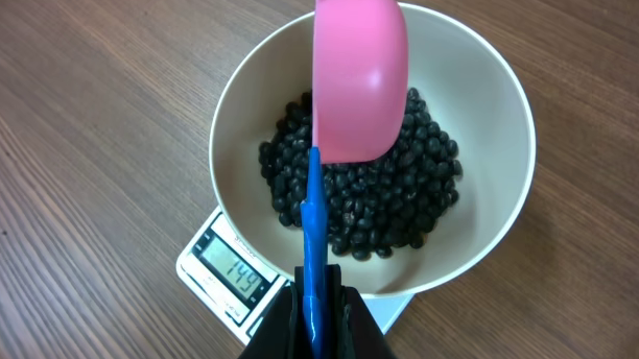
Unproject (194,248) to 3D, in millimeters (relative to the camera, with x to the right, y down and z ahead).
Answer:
(-96, 53, 260)

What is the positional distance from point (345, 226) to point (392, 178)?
4.3 cm

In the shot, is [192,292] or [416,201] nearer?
[416,201]

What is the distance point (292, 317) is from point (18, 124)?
0.42 m

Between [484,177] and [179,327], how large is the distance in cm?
24.6

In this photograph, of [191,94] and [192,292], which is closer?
[192,292]

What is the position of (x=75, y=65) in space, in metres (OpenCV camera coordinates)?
(-0.260, -0.122, 0.359)

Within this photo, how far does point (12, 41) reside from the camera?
0.38m

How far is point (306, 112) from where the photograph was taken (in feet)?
0.78

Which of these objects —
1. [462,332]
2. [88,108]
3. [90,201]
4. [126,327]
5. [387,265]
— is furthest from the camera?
[88,108]

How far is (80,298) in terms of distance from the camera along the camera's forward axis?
0.28 metres

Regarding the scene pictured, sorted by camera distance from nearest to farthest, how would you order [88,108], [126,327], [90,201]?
[126,327] → [90,201] → [88,108]

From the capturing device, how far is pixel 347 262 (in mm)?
213

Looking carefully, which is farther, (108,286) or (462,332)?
(108,286)

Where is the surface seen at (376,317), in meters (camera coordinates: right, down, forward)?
(0.038, 0.092, 0.223)

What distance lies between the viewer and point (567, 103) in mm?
269

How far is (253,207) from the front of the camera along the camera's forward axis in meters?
0.20

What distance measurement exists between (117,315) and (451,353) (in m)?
0.26

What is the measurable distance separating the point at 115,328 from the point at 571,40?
1.470 ft

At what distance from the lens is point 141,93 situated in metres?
0.34

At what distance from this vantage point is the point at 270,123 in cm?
23.4

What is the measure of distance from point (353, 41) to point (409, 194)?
4.84 inches

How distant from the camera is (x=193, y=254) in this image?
0.26 meters
